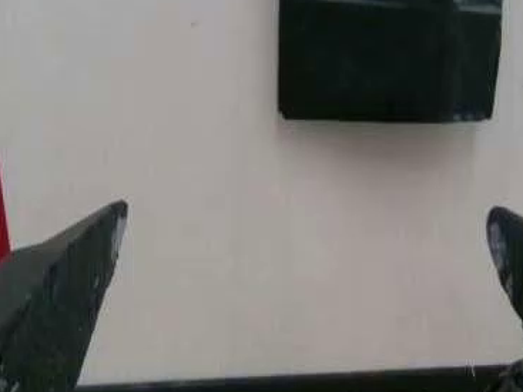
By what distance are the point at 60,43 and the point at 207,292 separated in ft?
1.146

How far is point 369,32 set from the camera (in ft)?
2.027

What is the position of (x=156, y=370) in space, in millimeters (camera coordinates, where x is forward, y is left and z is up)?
(779, 179, -224)

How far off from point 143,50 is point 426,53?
386 millimetres

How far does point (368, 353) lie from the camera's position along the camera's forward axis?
0.815 metres

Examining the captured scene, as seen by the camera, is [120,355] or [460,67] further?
[120,355]

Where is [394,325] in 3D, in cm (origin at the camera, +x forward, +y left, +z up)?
(80.3, -23.6, -17.3)

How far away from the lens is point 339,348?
80.5 centimetres

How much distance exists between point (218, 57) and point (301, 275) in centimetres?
29.5

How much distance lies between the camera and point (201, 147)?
2.228ft

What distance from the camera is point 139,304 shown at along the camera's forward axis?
2.430 ft

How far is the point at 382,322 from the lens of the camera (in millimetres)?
799

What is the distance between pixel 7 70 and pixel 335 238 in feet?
1.669

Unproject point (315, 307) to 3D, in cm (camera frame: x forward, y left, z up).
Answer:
(77.6, -9.4, -14.3)

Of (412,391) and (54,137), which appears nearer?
(54,137)

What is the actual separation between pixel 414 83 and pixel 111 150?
0.432 metres

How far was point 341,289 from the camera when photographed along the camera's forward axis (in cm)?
77.2

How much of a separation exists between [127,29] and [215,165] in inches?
7.33

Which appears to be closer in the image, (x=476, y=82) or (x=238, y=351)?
(x=476, y=82)

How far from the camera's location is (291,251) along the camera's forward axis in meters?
0.742

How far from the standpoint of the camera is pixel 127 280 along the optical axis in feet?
2.380
